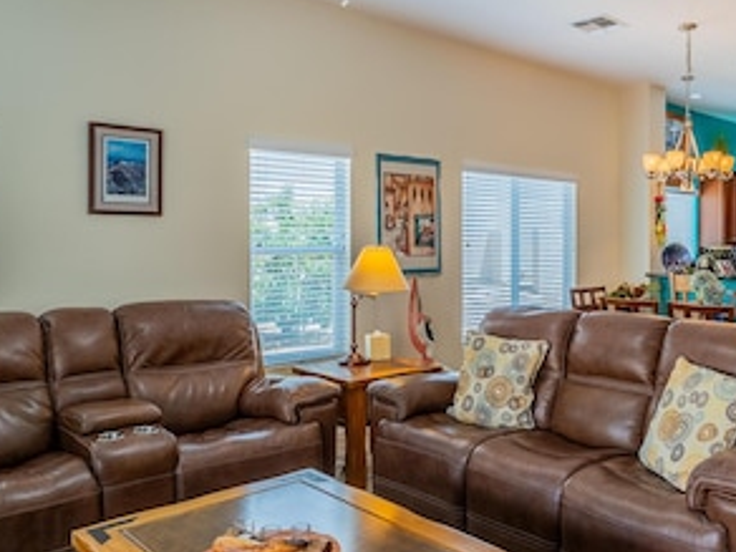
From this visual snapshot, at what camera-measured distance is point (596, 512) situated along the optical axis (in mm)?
2533

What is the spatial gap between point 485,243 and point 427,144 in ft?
3.18

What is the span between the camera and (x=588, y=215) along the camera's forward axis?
6.94 meters

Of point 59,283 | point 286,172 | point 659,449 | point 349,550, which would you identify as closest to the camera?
point 349,550

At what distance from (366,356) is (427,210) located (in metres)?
1.38

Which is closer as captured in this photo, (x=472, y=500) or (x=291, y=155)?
(x=472, y=500)

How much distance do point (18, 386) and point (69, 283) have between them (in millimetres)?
806

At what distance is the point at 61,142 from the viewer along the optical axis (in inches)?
173

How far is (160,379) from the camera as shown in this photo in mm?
4059

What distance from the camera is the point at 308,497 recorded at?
2.64 m

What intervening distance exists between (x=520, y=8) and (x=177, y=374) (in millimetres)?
3213

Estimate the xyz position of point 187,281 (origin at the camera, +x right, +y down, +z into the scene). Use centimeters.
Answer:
(-103, 5, 478)

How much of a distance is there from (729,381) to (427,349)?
9.25ft

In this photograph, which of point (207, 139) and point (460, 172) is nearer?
point (207, 139)

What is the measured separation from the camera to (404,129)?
18.5 ft

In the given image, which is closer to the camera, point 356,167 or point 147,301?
point 147,301

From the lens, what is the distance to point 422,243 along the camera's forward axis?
568 cm

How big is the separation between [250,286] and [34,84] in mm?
1560

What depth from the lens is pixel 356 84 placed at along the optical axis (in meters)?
5.40

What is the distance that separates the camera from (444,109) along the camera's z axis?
5852 mm

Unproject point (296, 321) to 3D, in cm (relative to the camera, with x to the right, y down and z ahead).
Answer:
(-44, 32, 523)

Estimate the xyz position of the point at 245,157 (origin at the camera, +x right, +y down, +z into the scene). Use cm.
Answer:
(-71, -72, 496)

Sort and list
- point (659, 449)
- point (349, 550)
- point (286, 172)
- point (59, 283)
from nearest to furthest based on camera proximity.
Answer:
point (349, 550) → point (659, 449) → point (59, 283) → point (286, 172)
